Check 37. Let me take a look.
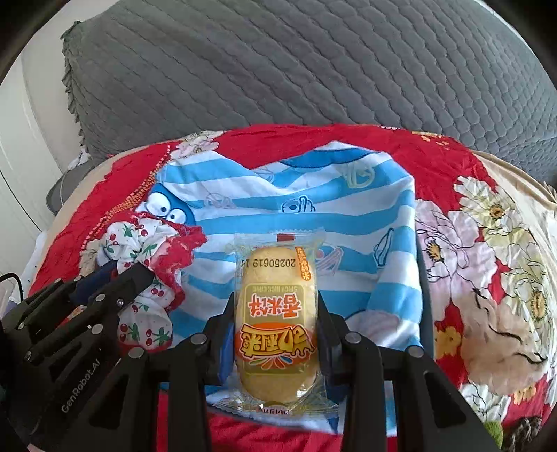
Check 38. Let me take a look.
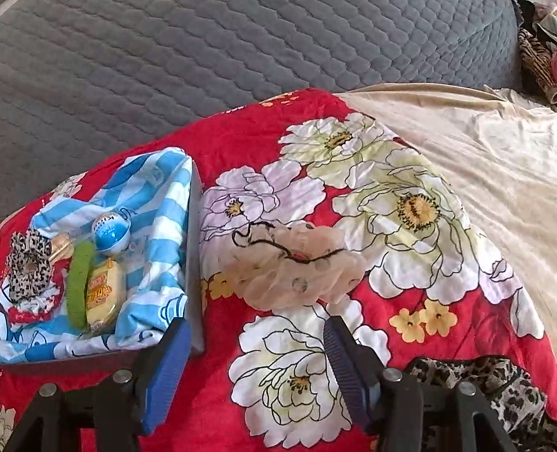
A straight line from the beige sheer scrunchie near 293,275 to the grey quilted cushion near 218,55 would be 54.5 cm long.
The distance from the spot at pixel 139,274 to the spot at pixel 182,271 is 7.5 cm.
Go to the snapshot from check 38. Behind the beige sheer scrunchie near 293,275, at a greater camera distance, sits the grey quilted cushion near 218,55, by 34.7 cm.
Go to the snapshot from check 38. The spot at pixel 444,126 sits 40.7 cm from the camera.
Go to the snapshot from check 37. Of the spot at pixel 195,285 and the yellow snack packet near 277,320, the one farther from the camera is the spot at pixel 195,285.
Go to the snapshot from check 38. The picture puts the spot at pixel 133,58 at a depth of 44.0 cm.
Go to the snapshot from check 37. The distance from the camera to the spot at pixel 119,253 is 12.4 cm.
